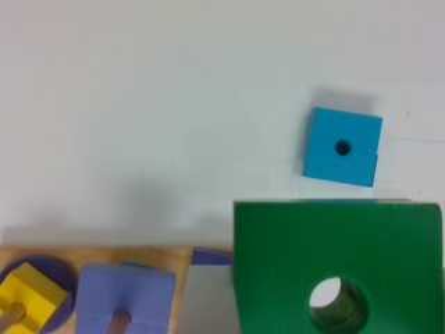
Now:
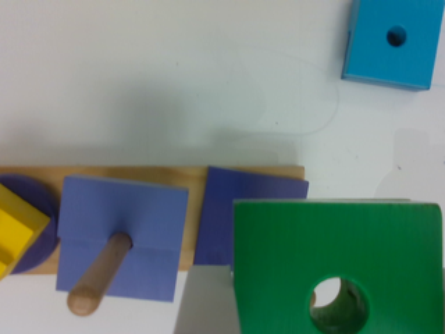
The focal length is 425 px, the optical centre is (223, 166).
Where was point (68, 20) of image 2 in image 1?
[86, 130]
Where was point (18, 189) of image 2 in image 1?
[44, 269]
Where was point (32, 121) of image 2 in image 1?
[55, 209]
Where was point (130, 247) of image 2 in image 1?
[129, 321]
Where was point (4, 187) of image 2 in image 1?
[33, 268]
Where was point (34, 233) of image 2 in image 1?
[56, 307]
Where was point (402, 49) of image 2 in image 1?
[348, 157]
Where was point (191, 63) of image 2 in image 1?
[182, 163]
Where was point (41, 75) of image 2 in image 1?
[63, 173]
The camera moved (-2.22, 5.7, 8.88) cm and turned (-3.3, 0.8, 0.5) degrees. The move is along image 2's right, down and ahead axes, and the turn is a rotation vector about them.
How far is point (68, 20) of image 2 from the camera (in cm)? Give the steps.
Same point in image 1: (86, 130)
Lens distortion: small
With the camera's turn undone = (86, 130) rotated by (3.3, -0.8, -0.5) degrees = (78, 106)
Shift in y = 106 - 20 = 86 px
Pixels from centre = 106 - 166 = -60 px
Depth = (focal length * move down - pixels from centre * move ahead) / shift = (425 * 5.7 - (-60) * 8.88) / 86 = (2422.5 - (-532.8)) / 86 = 2955.3 / 86 = 34.4 cm
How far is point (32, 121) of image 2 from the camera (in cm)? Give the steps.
Same point in image 1: (55, 209)
Lens distortion: small
With the camera's turn undone = (55, 209) rotated by (3.3, -0.8, -0.5) degrees = (49, 186)
Shift in y = 186 - 121 = 65 px
Pixels from centre = 186 - 166 = 20 px
Depth = (focal length * move down - pixels from centre * move ahead) / shift = (425 * 5.7 - 20 * 8.88) / 65 = (2422.5 - 177.6) / 65 = 2244.9 / 65 = 34.5 cm
